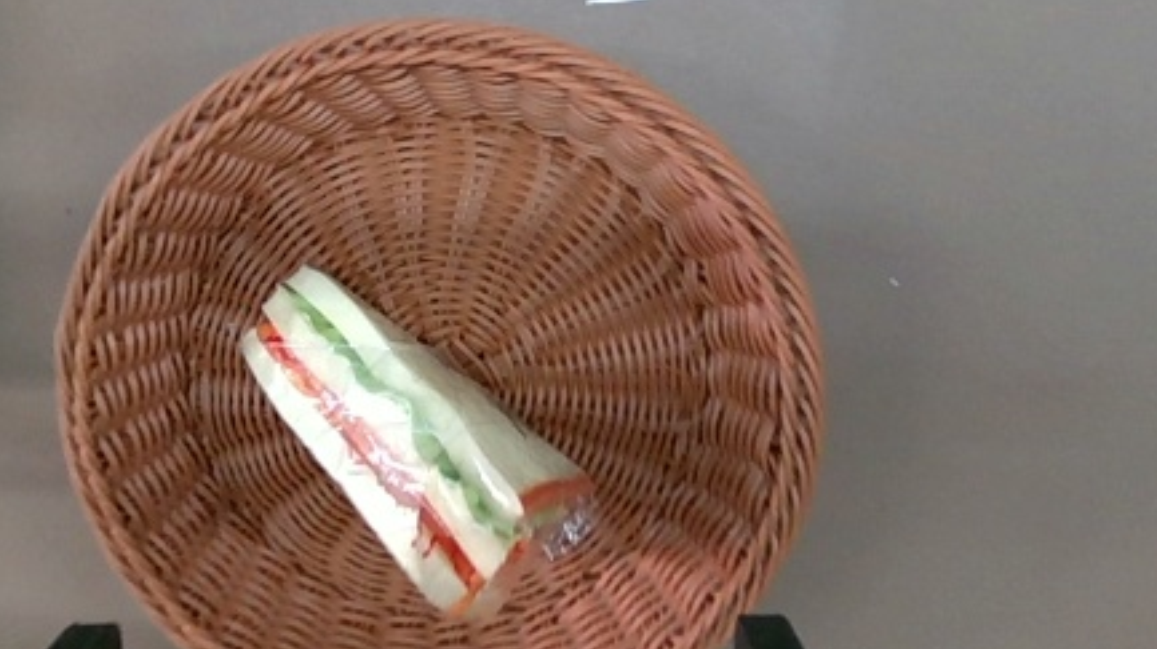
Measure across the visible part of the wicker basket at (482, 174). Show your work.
Real span ≈ 29.1 cm
Opposite edges: (60, 385), (818, 385)
Span in the image = 818 - 60 = 758 px
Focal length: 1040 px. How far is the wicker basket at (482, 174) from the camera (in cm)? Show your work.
Distance from the camera = focal length × real span / span in the image = 1040 × 29.1 / 758 = 39.9 cm
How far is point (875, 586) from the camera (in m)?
0.462
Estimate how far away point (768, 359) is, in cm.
39.8
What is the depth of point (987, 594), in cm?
46.1
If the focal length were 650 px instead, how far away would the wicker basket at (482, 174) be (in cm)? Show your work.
Distance from the camera = focal length × real span / span in the image = 650 × 29.1 / 758 = 25.0 cm
